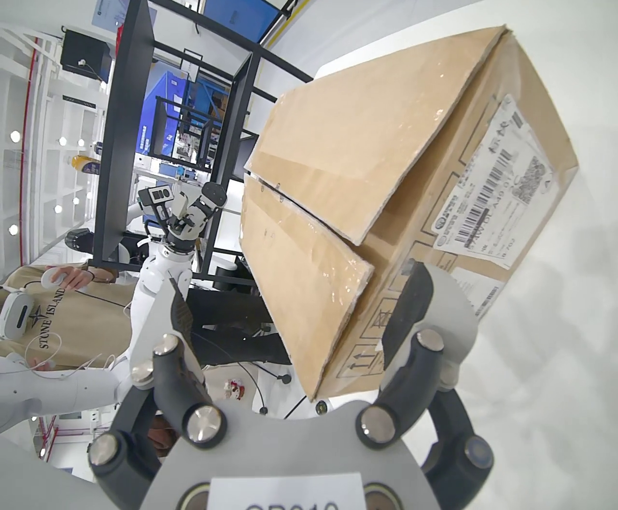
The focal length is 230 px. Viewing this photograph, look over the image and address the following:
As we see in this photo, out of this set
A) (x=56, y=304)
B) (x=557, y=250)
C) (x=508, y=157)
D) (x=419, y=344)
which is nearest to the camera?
(x=419, y=344)

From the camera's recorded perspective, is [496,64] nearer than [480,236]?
Yes

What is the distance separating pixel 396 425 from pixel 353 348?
0.11 m

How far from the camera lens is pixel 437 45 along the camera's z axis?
0.408 feet

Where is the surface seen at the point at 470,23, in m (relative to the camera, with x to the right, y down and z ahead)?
(0.205, -0.292, 0.259)

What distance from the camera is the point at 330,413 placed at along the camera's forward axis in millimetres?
60

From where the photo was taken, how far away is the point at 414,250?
13.5 centimetres

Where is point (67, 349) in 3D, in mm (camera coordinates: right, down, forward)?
(-737, 289, 671)

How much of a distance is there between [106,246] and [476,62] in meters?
0.94

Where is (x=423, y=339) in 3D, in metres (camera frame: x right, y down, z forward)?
(0.035, 0.026, 0.071)

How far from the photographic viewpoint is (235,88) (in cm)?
83.8

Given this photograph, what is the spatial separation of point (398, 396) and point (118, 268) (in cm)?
91.5

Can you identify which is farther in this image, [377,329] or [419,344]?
[377,329]

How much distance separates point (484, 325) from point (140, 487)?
0.885 ft

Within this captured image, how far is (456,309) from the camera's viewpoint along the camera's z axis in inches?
3.04

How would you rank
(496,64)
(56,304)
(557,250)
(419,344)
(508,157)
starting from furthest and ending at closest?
(56,304) → (557,250) → (508,157) → (496,64) → (419,344)

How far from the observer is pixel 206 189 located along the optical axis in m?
0.50

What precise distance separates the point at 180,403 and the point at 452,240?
0.524 feet

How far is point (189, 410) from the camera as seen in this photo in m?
0.06

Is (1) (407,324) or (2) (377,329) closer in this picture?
(1) (407,324)

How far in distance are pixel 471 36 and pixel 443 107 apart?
0.134ft

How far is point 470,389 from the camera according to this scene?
0.22m

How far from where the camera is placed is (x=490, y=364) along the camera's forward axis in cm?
21.1
